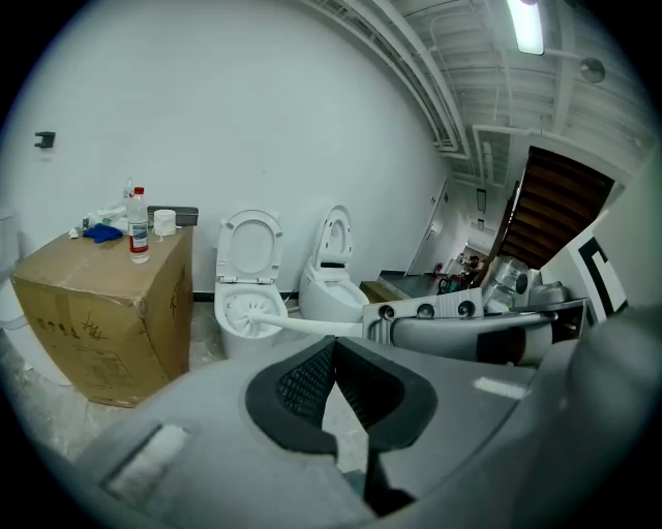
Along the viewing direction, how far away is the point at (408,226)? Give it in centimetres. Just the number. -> 219.8
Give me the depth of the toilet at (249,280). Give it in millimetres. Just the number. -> 846
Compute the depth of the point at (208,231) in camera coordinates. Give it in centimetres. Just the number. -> 86.3
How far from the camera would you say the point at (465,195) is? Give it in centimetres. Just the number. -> 327.2
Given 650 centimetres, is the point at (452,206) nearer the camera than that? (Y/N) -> Y.
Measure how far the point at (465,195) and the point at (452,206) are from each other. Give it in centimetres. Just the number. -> 98.5
